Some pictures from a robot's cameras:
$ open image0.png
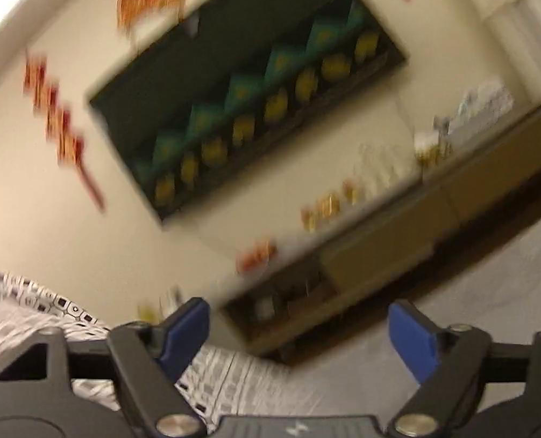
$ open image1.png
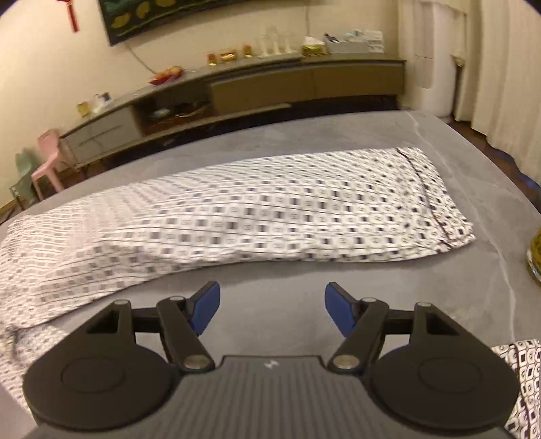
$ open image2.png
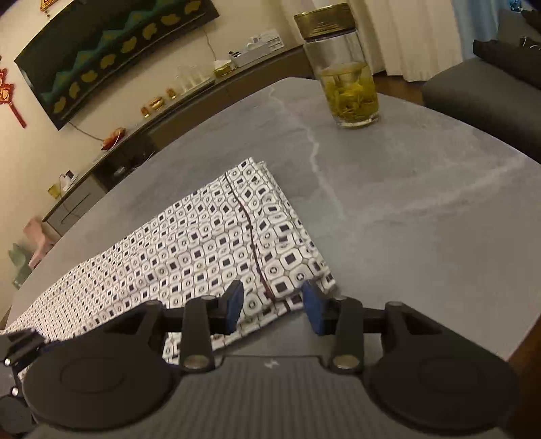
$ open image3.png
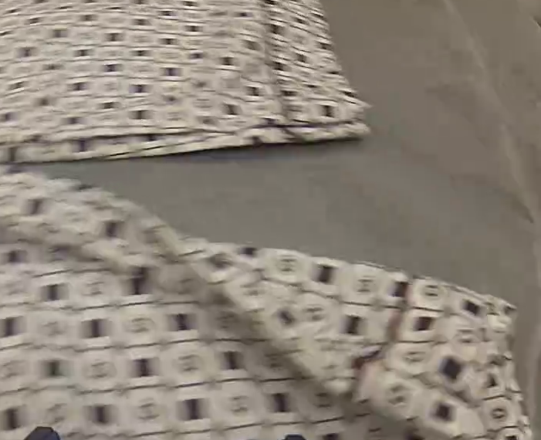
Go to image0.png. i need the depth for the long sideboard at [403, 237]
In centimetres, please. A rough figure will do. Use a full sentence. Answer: By my estimate, the long sideboard at [403, 237] is 150 centimetres from the camera.
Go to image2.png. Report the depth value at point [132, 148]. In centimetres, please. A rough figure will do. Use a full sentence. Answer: In camera coordinates, point [132, 148] has a depth of 164 centimetres.
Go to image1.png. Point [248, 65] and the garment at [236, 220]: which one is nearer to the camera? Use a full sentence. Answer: Of point [248, 65] and the garment at [236, 220], the one in front from the camera's view is the garment at [236, 220].
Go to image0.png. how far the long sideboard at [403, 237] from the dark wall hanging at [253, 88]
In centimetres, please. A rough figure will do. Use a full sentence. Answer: The segment joining the long sideboard at [403, 237] and the dark wall hanging at [253, 88] has a length of 93 centimetres.
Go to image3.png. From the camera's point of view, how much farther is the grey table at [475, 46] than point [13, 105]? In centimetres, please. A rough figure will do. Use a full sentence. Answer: Along the optical axis, the grey table at [475, 46] lies beyond point [13, 105] by 14 centimetres.
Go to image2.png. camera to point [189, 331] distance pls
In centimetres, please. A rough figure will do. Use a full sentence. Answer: Along the camera's viewing axis, point [189, 331] is 7 centimetres out.
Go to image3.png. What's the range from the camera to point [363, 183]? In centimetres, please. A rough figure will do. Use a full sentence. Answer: The depth of point [363, 183] is 26 centimetres.
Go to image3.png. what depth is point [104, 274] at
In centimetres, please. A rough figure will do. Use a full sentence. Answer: The camera depth at point [104, 274] is 20 centimetres.
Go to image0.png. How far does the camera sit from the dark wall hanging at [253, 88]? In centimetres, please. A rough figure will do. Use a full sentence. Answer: The distance from the camera to the dark wall hanging at [253, 88] is 176 centimetres.
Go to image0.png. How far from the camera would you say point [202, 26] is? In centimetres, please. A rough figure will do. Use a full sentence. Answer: The distance between the lens and point [202, 26] is 174 centimetres.
